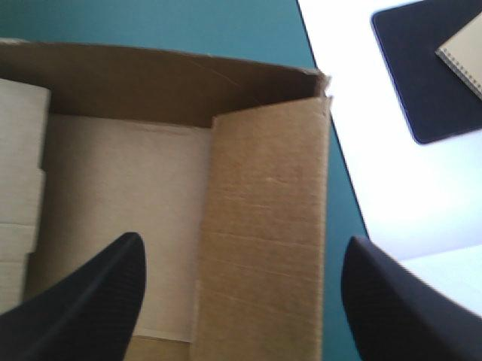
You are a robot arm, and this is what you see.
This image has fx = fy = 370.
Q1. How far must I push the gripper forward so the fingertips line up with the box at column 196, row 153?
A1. 19.9 cm

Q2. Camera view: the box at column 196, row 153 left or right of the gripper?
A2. left

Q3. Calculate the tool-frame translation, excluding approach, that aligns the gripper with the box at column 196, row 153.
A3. 3.9 cm left, 3.2 cm down

